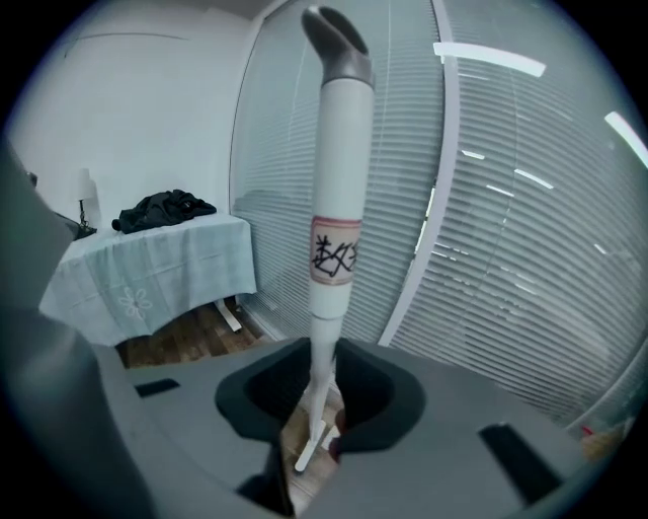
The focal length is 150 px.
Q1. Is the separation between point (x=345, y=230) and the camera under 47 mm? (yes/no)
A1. no

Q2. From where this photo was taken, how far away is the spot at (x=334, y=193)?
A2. 61 mm

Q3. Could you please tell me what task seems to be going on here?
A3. Holding or moving a white tube-shaped object

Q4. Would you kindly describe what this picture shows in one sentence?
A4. A fisheye view shows a gripper around a white tube-shaped object with a slanted grey tip and a handwritten label, in a room with window blinds and a cloth-covered table that has a dark bundle of fabric and a small lamp on it.

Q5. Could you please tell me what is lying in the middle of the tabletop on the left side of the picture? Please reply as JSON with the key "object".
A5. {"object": "black bundle of fabric"}

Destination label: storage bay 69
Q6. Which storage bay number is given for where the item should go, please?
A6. Storage bay 69

